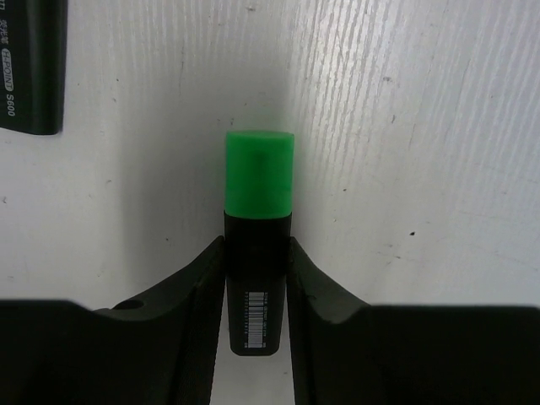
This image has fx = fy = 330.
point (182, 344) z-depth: 65 mm
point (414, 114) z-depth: 129 mm
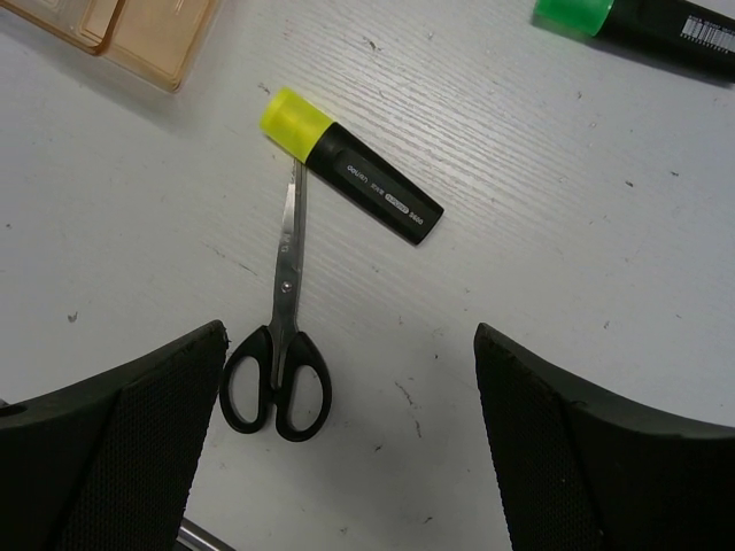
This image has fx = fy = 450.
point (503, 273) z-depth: 239 mm
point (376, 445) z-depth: 257 mm
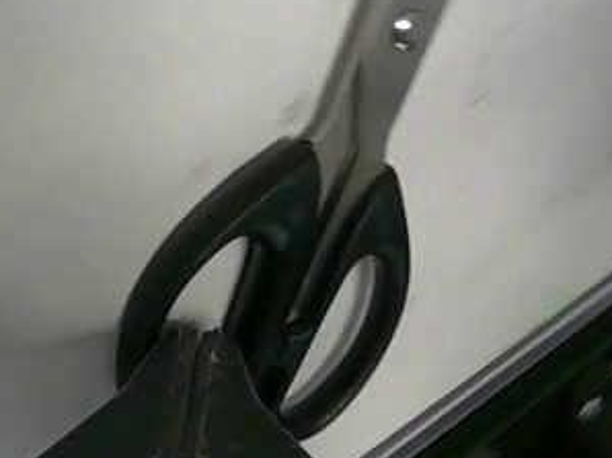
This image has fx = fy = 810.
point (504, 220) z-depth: 204 mm
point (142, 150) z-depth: 124 mm
